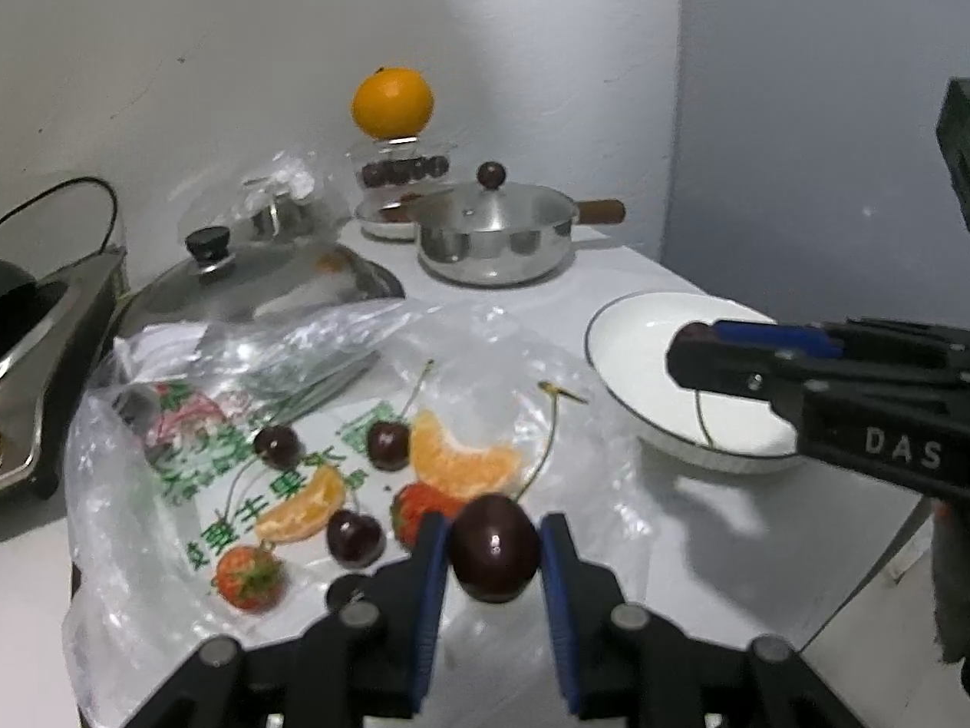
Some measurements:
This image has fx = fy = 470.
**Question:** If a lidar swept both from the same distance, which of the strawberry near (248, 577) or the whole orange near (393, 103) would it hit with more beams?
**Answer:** the whole orange

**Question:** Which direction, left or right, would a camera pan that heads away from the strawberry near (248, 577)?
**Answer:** right

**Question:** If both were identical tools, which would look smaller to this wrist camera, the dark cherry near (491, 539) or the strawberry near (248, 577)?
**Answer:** the strawberry

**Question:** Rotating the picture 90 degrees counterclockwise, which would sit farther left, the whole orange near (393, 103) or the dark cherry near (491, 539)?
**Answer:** the whole orange

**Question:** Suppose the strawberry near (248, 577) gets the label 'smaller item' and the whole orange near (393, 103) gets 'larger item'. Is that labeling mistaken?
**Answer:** no

